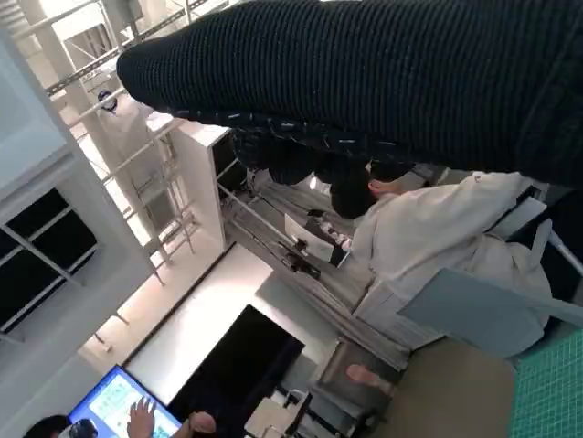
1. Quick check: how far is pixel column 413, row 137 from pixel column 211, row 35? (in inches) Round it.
Around 2 inches.
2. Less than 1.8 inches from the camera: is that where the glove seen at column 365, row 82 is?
No.
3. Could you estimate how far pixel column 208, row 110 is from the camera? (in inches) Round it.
Around 3 inches.
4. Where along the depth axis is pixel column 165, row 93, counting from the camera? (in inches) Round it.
Around 3 inches.
